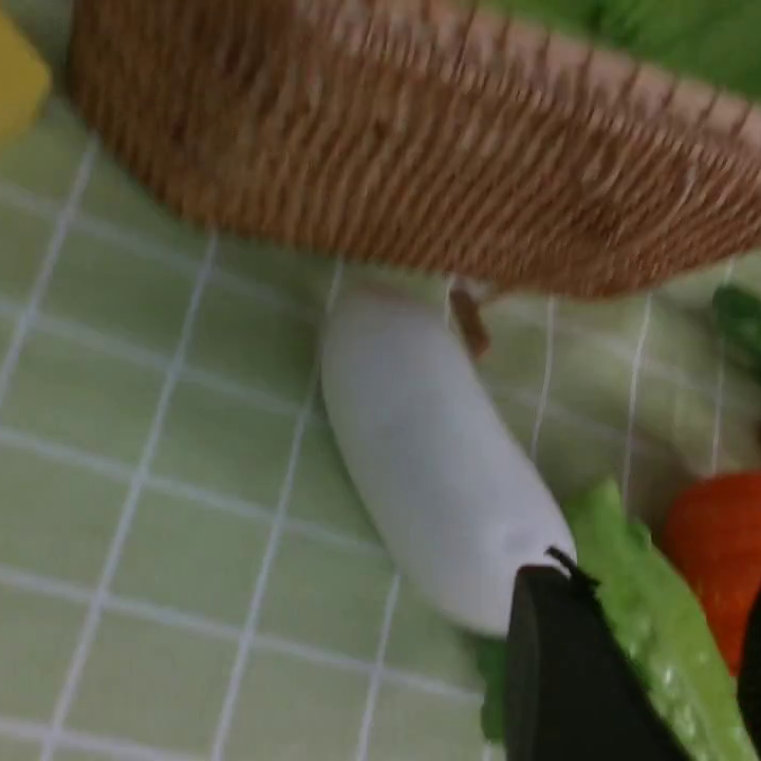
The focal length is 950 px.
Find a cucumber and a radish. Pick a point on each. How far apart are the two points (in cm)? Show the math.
Cucumber: at (643, 604), depth ≈ 31.3 cm
Radish: at (426, 465), depth ≈ 29.3 cm
Gap across the image ≈ 8.7 cm
Depth gap = 31.3 − 29.3 = 2.0 cm
Distance = √(gap across the image² + depth gap²) = √(8.7² + 2.0²) = 8.9 cm
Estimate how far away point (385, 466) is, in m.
0.301
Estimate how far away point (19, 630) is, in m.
0.261
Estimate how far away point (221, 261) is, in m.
0.324
